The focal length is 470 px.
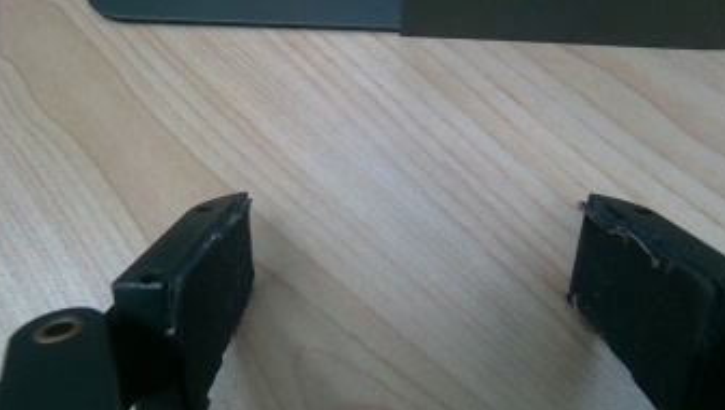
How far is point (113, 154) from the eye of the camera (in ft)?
0.402

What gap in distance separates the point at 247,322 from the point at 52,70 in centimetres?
9.9

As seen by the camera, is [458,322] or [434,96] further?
[434,96]

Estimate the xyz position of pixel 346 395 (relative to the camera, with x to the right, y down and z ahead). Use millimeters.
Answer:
(-3, 38, 94)

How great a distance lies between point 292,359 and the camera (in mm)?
97

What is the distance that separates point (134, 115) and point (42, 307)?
2.13 inches

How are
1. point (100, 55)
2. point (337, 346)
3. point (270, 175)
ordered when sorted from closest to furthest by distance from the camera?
1. point (337, 346)
2. point (270, 175)
3. point (100, 55)

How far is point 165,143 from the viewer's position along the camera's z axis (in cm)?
12.4

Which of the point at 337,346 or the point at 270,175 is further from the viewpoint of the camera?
the point at 270,175

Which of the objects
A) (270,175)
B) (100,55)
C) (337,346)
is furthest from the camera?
(100,55)

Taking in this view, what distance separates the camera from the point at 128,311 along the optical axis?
2.53 inches

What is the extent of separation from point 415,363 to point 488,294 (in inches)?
0.88

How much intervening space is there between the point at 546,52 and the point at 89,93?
13.3 cm

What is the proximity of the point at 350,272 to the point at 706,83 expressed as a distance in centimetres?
11.5

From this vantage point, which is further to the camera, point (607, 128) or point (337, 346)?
point (607, 128)

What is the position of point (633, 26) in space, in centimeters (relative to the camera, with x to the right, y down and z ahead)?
(7.8, -5.1, 13.3)

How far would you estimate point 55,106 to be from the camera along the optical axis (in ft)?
0.427

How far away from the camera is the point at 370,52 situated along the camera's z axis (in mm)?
139

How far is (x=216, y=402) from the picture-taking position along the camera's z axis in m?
0.093

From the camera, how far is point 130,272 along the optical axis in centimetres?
6.6

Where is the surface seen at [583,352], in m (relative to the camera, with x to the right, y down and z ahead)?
(0.046, 0.031, 0.097)

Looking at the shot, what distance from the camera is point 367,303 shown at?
0.337 feet

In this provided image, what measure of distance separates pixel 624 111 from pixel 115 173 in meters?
0.136
